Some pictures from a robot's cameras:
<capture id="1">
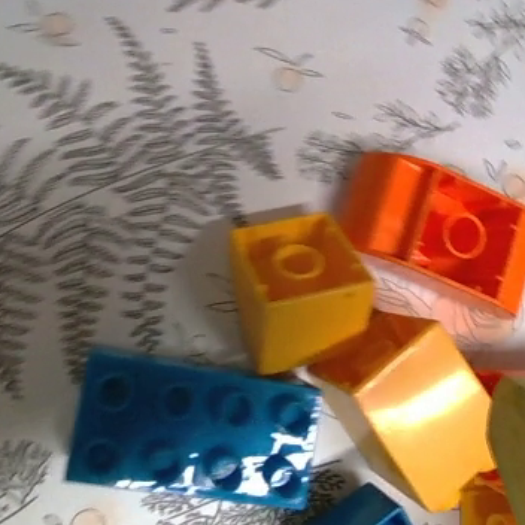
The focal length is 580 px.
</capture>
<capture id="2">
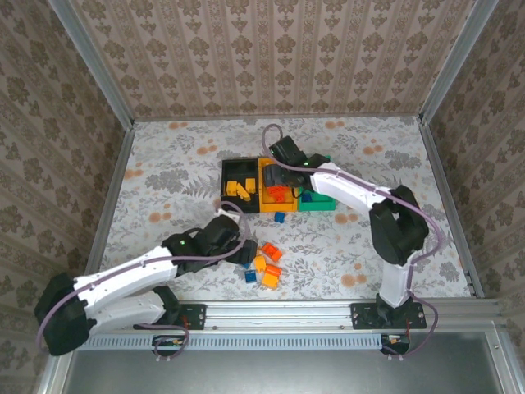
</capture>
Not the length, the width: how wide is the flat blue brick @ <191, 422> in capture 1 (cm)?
3.2cm
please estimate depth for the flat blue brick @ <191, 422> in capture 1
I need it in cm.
15.0cm
